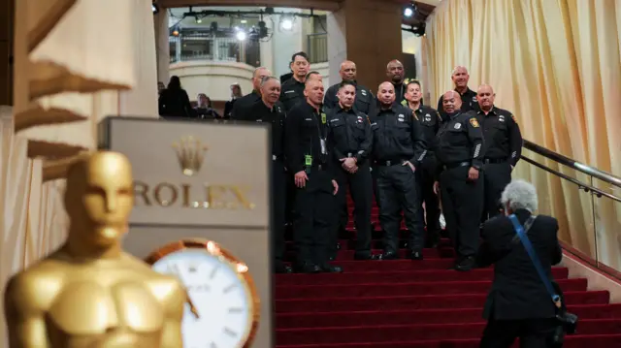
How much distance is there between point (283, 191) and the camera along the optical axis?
6.86 metres

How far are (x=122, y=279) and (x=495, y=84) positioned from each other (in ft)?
29.7

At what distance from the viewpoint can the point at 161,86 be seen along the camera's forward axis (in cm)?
1106

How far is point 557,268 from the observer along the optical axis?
7.26 m

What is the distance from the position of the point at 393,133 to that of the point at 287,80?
4.89 ft

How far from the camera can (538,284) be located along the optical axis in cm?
451

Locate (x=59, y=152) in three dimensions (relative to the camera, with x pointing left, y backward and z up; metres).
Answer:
(0.57, -1.93, 0.05)

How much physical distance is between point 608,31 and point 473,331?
3.59 meters

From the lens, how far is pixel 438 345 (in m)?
5.73

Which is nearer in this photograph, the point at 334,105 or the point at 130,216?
the point at 130,216

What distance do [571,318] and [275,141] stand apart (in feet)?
10.1

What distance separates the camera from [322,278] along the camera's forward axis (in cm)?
665

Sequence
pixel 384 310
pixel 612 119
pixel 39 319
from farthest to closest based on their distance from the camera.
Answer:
pixel 612 119 > pixel 384 310 > pixel 39 319

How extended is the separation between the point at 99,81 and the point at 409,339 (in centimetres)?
455

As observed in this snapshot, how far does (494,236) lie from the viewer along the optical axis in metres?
4.56

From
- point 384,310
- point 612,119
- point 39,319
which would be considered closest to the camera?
point 39,319

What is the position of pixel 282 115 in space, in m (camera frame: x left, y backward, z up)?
(0.23, -7.00, 0.48)

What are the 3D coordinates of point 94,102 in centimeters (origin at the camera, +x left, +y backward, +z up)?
(53, -208, 18)

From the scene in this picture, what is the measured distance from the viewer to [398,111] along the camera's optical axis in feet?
24.4

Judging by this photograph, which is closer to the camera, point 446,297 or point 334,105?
point 446,297

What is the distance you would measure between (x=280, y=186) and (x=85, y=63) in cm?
516

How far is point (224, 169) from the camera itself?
1.69 m
